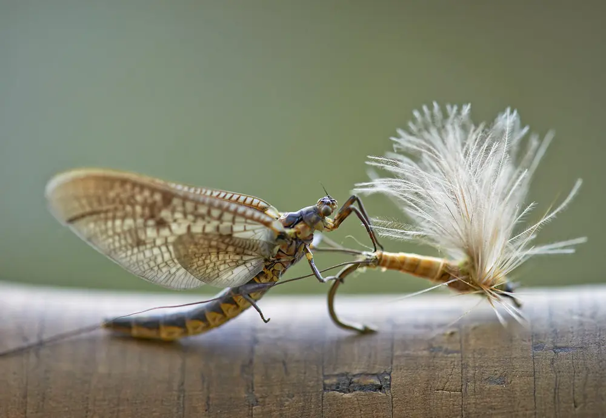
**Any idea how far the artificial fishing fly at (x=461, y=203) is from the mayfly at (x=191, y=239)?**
~27mm

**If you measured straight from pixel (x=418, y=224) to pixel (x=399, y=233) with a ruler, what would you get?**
~4mm

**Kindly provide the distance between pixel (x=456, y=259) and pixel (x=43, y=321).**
~43mm

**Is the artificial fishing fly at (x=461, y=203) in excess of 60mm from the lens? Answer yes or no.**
Yes

